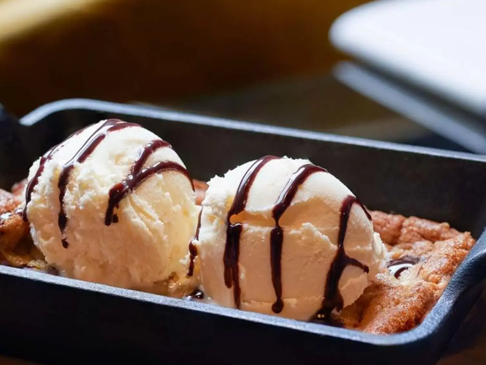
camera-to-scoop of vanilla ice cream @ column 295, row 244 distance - 0.39 metres
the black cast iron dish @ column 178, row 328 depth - 0.37 metres
